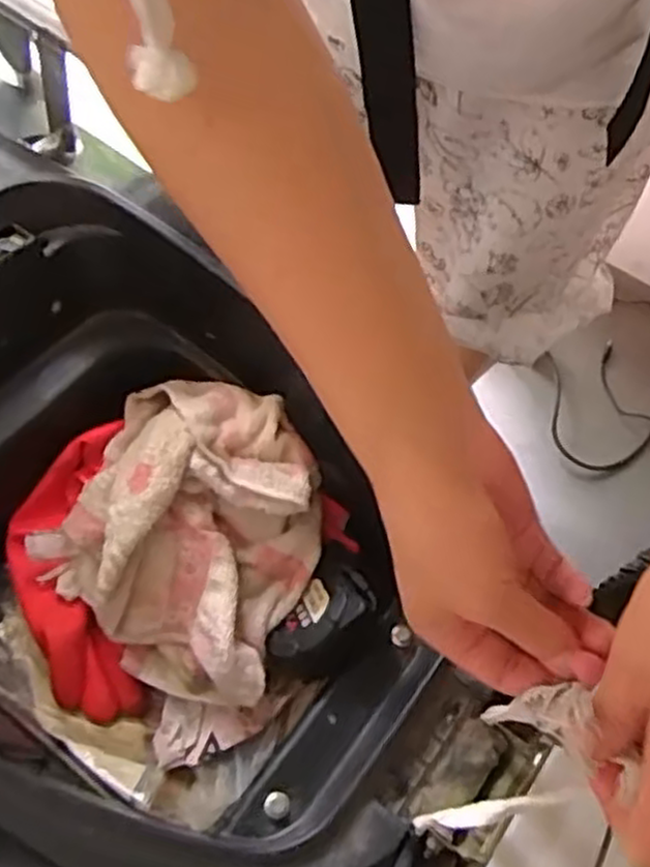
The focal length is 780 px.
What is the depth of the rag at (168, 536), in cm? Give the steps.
Opposite edges: (176, 380), (176, 697)
Real span ≈ 22.1 cm
Span in the image = 697 − 380 = 317 px
Depth = focal length × real span / span in the image = 780 × 22.1 / 317 = 54.4 cm
